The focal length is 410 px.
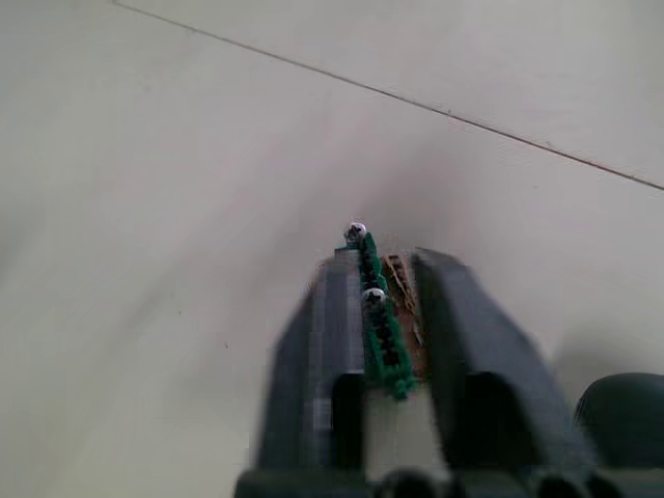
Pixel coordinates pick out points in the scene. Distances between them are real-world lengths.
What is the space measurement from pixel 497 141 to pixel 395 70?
0.188 feet

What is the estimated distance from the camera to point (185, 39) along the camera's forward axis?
20.5cm

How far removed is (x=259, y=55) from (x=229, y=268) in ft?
0.374

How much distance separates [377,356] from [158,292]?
78mm

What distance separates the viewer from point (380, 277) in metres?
0.108

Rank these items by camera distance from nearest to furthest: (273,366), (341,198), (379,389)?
(273,366), (379,389), (341,198)

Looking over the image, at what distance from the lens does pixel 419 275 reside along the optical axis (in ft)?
0.301

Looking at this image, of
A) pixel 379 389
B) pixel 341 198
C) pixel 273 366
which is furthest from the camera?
pixel 341 198

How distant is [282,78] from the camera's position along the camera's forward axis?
18.3cm

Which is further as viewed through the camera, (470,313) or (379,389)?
(379,389)

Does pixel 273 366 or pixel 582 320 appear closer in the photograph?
pixel 273 366

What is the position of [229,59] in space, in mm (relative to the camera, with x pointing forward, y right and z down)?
(193, -49, -89)

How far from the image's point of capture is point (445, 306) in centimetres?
7.3

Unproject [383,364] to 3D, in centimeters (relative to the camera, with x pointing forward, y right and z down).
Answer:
(9.7, 1.2, 2.9)

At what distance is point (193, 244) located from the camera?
0.141 metres

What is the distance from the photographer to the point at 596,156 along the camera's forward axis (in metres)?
0.144

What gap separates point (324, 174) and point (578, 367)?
0.101 meters

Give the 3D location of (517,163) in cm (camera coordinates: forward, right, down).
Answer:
(14.6, 6.7, -2.9)

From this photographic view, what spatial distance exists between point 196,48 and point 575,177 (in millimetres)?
180

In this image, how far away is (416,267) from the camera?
95 millimetres

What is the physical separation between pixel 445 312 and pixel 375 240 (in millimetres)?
62

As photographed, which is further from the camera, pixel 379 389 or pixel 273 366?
pixel 379 389

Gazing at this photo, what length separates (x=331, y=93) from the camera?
6.85 inches
